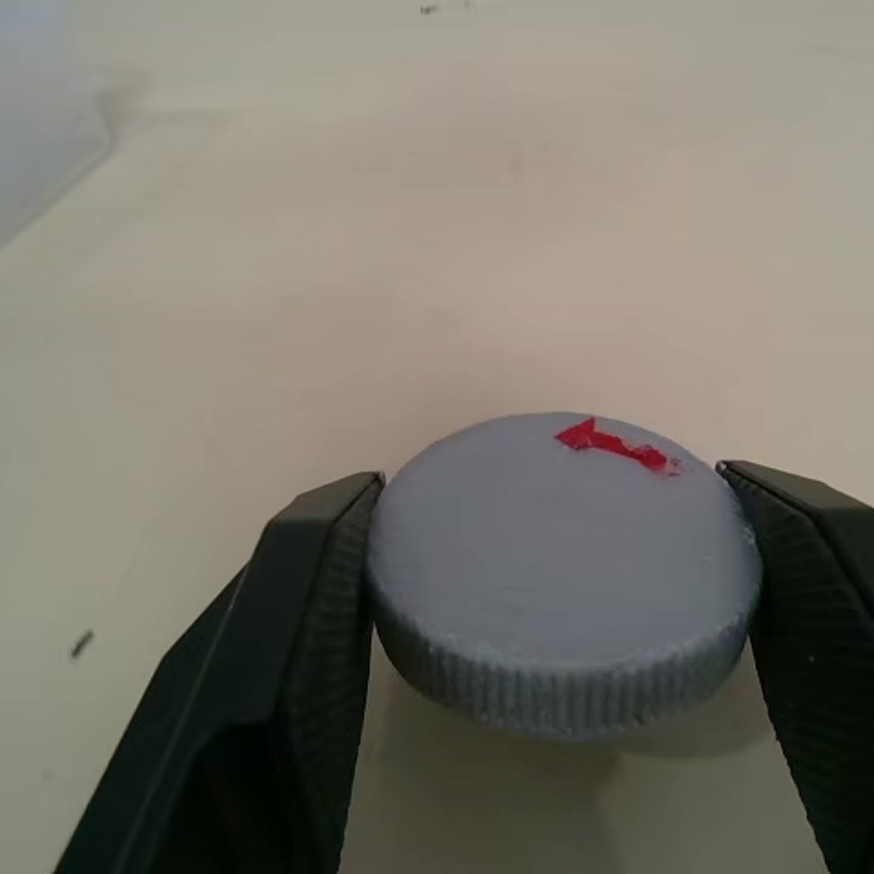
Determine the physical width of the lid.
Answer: 45 mm
